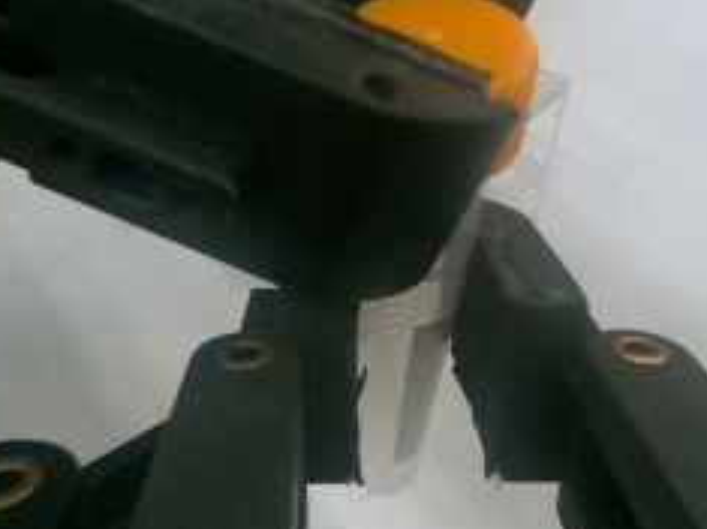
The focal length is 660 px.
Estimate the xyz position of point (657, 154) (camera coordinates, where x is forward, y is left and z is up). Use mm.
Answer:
(282, -132, 48)

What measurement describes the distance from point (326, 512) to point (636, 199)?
175 millimetres

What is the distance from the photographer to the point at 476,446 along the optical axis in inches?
8.19

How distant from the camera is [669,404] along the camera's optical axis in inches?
2.59

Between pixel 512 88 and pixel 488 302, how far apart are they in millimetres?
28

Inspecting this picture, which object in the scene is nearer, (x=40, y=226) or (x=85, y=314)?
(x=85, y=314)

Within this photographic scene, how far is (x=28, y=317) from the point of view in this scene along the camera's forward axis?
24.7 cm

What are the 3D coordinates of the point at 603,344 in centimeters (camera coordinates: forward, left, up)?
(7.6, -2.9, -0.9)

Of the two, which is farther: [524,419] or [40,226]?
[40,226]

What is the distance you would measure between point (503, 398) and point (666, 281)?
190 millimetres

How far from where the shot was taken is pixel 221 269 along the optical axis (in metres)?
0.26

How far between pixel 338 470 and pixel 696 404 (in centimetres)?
4.2

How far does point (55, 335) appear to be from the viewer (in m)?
0.24

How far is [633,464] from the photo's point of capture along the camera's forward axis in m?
0.06

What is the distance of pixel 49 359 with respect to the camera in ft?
0.77

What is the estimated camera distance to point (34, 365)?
23.5 cm

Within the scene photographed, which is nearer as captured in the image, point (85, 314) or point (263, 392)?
point (263, 392)

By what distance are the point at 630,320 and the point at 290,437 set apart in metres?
0.20

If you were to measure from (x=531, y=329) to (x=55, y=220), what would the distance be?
24.9 cm

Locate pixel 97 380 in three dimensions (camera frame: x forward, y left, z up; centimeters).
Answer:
(22.9, 9.0, -4.1)

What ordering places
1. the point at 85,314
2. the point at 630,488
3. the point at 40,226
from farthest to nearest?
the point at 40,226
the point at 85,314
the point at 630,488

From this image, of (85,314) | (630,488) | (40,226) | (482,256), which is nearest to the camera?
(630,488)

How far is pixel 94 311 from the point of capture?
0.25 meters
